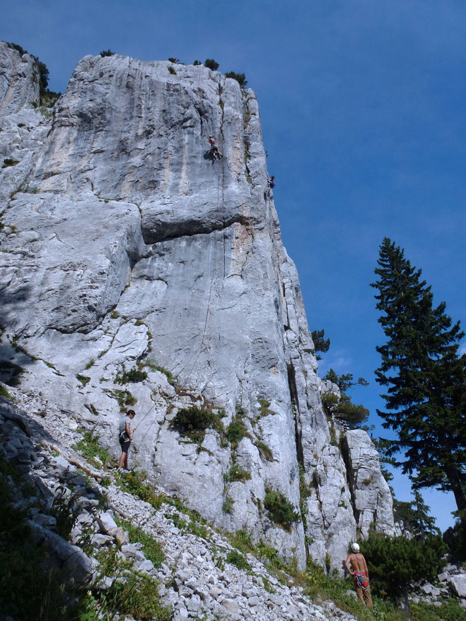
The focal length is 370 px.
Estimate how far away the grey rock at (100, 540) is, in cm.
587.5
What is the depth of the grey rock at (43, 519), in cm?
537.5
